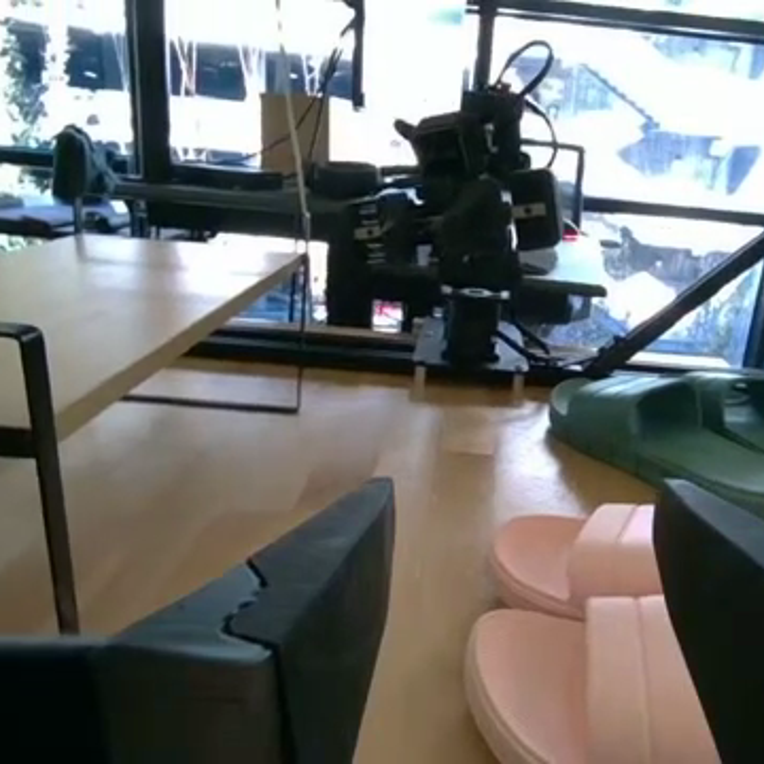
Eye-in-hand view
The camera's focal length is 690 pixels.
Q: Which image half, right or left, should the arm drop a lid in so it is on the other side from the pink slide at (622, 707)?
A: Left
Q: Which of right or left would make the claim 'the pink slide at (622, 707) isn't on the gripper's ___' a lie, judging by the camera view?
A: Right
